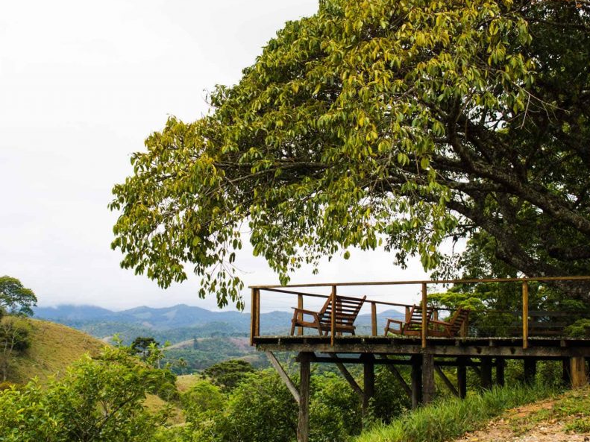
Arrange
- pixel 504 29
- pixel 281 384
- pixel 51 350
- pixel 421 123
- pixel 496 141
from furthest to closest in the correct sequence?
pixel 51 350, pixel 281 384, pixel 496 141, pixel 504 29, pixel 421 123

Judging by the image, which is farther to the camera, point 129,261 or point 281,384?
point 281,384

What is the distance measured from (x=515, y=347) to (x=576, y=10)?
7.32 meters

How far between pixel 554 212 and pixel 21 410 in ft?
36.0

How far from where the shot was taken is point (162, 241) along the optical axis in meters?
12.7

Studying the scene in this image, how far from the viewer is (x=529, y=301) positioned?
75.8 ft

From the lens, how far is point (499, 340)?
12.5 metres

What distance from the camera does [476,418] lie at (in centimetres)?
1070

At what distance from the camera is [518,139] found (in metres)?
16.2

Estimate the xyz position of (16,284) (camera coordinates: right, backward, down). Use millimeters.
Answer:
(-32497, -73565, 7401)

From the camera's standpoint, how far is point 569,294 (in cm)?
1557

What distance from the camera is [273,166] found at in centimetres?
1318

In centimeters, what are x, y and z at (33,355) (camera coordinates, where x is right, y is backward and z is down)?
(-2904, -6994, 1497)

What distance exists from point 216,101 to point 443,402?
815cm

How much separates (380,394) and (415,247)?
9.29 m

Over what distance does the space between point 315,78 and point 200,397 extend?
958 inches

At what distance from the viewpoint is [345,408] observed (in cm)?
1971

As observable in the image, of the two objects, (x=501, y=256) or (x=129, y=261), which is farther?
(x=501, y=256)

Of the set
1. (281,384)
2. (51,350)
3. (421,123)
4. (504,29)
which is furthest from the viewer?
(51,350)

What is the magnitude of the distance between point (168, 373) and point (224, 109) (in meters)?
5.66

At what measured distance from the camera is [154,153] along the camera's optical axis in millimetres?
13113

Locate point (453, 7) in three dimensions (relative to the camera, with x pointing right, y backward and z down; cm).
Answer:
(276, -1121, -373)

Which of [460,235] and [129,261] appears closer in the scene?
[129,261]
